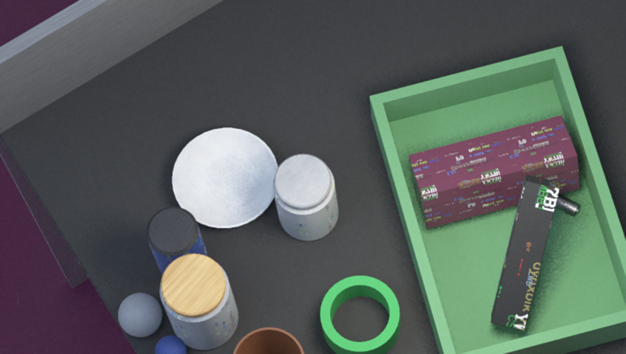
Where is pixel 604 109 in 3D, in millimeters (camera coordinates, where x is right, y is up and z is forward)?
(386, 89, 2934)

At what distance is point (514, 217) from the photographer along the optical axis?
2.885 m

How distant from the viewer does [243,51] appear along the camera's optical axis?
2995 mm

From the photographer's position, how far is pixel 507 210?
289.0cm

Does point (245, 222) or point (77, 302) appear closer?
point (245, 222)

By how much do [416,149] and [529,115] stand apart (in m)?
0.157

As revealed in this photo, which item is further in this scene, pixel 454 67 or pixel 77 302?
pixel 77 302

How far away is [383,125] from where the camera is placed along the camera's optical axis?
286.4 cm

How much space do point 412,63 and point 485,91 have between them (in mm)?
112

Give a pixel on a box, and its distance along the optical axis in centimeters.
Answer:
(525, 252), 277.6 centimeters

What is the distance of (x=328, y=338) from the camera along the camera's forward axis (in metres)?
2.807

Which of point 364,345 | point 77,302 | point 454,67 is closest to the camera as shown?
point 364,345

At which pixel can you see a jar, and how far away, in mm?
(305, 197), 2780 mm

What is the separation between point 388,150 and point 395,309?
0.207 metres

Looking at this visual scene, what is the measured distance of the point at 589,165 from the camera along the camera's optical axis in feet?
9.287

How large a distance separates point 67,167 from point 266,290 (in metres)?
0.321

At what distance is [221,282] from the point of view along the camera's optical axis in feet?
8.939

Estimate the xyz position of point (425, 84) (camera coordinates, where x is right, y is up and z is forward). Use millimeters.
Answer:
(146, 120, 2881)

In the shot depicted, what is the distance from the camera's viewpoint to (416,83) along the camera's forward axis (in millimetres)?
2964
